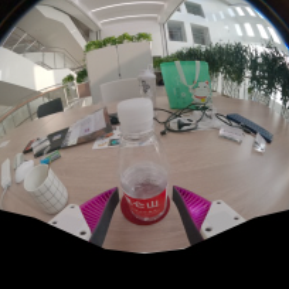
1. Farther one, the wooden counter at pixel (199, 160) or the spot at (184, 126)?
spot at (184, 126)
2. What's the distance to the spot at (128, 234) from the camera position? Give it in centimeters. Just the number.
15.6
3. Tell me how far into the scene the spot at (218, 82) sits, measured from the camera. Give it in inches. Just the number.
95.6
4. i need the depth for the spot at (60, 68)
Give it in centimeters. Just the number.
358.6
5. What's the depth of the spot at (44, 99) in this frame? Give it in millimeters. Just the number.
3263
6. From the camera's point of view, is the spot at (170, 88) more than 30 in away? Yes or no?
no
